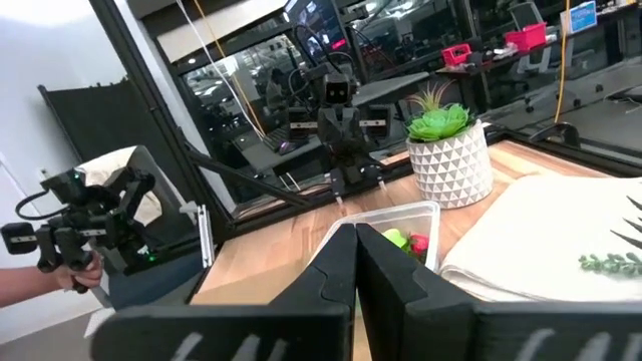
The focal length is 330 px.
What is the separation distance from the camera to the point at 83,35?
3.197m

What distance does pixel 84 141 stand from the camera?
2.760m

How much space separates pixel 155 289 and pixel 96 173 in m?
0.717

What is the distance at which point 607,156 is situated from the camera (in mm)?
510

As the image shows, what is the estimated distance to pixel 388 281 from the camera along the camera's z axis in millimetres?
66

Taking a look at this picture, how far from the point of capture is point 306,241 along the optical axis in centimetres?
65.9

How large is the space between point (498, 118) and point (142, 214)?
3.660 m

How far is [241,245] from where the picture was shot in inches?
29.89

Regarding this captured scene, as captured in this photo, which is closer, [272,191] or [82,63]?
[272,191]

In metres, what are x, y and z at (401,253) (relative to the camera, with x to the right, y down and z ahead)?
(0.019, 0.018, 0.081)

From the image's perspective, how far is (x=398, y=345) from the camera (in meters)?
0.062

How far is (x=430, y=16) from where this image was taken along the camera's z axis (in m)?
3.704

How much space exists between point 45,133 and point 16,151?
11.51 inches

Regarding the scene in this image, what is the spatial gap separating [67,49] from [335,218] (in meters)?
3.641

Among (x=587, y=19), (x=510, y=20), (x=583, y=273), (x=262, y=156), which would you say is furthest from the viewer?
(x=510, y=20)

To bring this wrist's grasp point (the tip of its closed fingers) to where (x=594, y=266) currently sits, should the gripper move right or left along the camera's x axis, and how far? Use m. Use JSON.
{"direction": "right", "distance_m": 0.257}

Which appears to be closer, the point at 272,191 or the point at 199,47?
the point at 272,191

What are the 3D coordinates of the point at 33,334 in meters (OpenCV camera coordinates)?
(-2.642, 1.374, 2.896)

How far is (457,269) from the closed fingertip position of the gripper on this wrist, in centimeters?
32.8

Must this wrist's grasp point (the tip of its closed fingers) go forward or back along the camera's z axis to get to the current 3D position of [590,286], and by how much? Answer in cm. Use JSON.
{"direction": "forward", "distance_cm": 20.0}

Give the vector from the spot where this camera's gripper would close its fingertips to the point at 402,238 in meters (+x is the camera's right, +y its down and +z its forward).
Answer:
(0.100, 0.064, 0.368)

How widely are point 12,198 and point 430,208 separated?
3113 millimetres

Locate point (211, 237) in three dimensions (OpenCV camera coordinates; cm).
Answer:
(-27.3, 13.1, 76.2)

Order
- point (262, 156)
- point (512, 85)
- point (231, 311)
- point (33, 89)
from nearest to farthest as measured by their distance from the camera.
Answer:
point (231, 311)
point (262, 156)
point (33, 89)
point (512, 85)

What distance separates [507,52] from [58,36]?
152.33 inches

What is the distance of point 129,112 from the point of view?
10.238 feet

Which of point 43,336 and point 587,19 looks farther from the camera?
point 43,336
